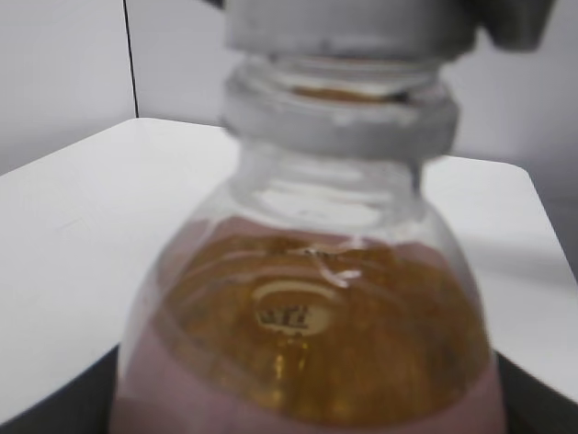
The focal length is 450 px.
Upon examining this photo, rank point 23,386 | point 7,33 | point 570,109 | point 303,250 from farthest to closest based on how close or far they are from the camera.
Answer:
point 570,109
point 7,33
point 303,250
point 23,386

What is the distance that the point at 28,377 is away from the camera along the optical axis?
0.863 feet

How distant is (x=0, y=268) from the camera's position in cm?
35.2

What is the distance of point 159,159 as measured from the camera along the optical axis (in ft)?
1.849

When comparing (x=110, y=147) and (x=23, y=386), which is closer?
(x=23, y=386)

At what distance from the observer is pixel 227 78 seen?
65.6 centimetres

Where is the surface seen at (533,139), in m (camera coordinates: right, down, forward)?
(0.315, -0.100, 0.585)

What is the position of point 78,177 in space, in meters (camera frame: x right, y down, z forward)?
(-0.235, -0.044, 0.505)

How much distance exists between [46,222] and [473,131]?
20.34 inches

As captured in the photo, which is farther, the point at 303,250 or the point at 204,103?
the point at 204,103

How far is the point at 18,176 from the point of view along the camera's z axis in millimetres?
503

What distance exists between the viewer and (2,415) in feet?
0.789

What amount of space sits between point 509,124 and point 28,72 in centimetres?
60.4

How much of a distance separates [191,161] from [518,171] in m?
0.411

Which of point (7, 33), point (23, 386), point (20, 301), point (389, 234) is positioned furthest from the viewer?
point (7, 33)

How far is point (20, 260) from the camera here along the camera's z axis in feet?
1.190

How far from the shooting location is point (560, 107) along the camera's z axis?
55.9 cm

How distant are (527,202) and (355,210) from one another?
0.640 feet

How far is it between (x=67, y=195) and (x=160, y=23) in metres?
0.307

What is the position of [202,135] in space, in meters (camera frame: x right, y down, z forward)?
(-0.125, -0.118, 0.650)

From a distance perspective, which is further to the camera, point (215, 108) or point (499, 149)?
point (215, 108)

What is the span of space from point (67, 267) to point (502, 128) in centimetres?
53.0

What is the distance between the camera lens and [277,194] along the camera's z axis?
0.479 meters
